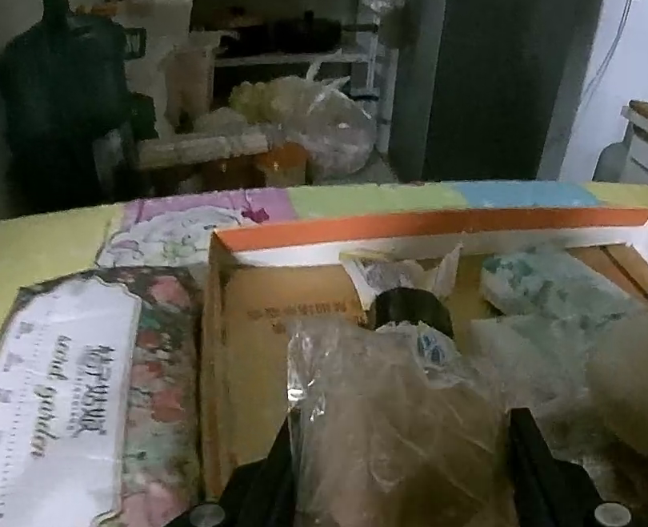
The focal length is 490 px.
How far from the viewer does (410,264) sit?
0.236 meters

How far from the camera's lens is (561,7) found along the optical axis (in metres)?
1.591

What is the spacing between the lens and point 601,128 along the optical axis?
1788mm

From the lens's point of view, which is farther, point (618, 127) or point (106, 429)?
point (618, 127)

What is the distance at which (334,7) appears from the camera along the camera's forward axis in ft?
6.137

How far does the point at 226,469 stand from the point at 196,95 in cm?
127.0

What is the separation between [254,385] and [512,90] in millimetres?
1924

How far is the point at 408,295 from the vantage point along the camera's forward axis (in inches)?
7.97

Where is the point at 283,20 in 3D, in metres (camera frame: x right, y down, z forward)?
(-0.192, -0.954, 1.776)

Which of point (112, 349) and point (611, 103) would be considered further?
point (611, 103)

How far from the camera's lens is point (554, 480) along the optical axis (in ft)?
0.257

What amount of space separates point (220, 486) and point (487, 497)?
0.276 ft

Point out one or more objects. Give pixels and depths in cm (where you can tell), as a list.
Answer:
- floral pack (56, 416): 12.5 cm
- box (434, 224): 27.1 cm
- clear bag (397, 455)

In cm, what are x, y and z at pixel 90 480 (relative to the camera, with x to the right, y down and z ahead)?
(-6.4, 5.4, 11.0)

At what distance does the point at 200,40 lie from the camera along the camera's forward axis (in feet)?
3.966

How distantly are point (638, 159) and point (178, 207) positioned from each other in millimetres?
1105

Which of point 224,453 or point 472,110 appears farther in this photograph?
point 472,110

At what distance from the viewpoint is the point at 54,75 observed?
2.393ft
